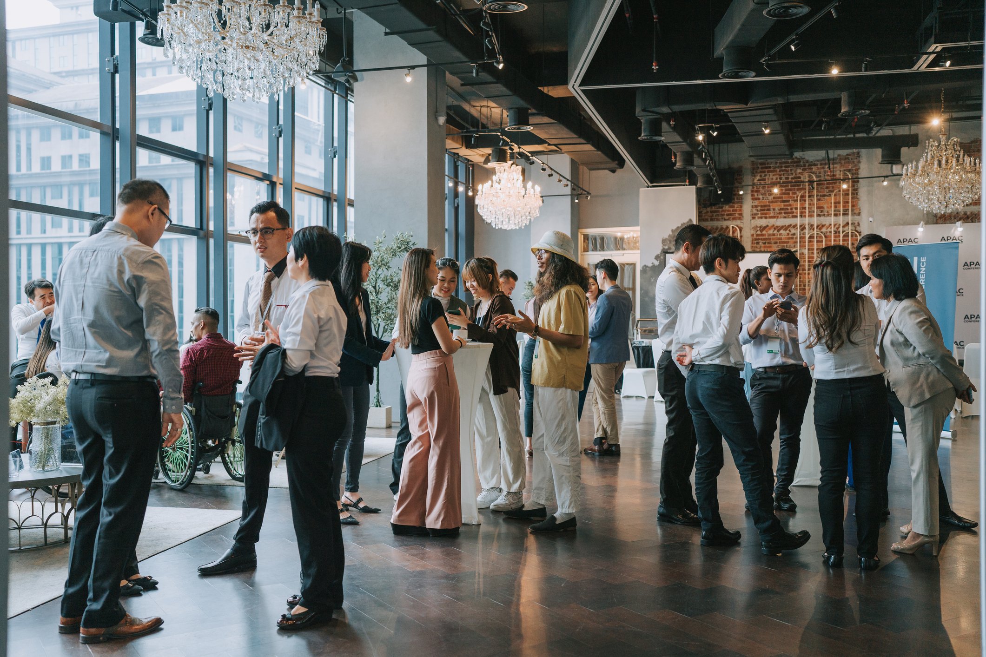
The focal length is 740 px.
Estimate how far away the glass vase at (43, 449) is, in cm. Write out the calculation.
Opposite edges: (44, 421), (45, 471)
Physical size ≈ 25.7 cm
Size in pixels = √((45 - 44)² + (471 - 421)²) = 50 px
Depth = focal length × physical size / size in pixels = 740 × 25.7 / 50 = 380.4 cm
